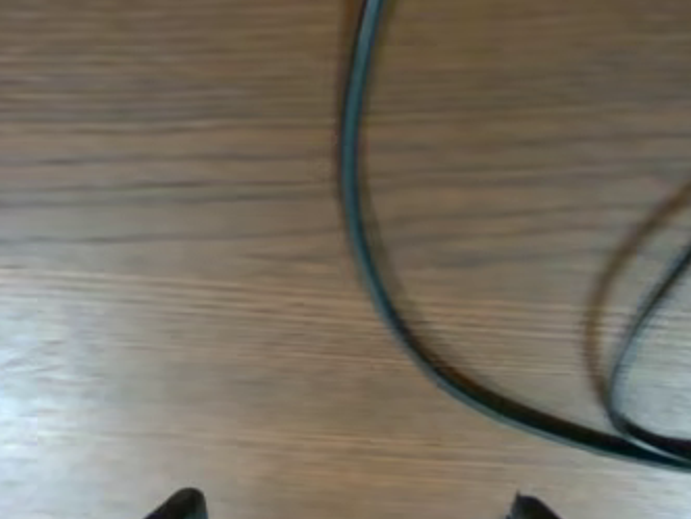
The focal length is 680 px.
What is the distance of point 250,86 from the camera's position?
0.513ft

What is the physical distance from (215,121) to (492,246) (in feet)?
0.238

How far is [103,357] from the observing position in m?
0.194

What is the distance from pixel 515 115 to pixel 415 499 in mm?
119

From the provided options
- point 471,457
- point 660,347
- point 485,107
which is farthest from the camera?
point 471,457

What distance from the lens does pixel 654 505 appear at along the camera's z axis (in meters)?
0.195

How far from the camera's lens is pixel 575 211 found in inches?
6.27

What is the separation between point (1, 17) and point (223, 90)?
0.052 m

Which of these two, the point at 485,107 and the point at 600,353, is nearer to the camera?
the point at 485,107

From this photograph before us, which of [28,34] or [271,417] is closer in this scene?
[28,34]

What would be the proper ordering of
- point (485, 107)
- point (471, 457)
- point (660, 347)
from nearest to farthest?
point (485, 107) < point (660, 347) < point (471, 457)

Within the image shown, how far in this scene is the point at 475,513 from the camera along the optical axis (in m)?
0.204

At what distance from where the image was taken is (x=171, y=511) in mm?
84

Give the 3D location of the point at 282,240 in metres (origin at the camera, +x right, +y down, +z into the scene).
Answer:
(-0.016, -0.005, 0.172)

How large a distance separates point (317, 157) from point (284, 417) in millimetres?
79

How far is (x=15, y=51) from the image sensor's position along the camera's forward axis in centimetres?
15.9

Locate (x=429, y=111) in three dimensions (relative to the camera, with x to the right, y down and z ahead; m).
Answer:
(0.019, -0.033, 0.154)

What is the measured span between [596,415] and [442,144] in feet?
0.290

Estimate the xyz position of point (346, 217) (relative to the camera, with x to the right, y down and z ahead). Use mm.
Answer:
(0, -10, 166)

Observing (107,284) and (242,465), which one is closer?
(107,284)

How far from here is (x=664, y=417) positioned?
0.594ft

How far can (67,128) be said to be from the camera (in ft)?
0.544

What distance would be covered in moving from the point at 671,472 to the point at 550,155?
0.339ft
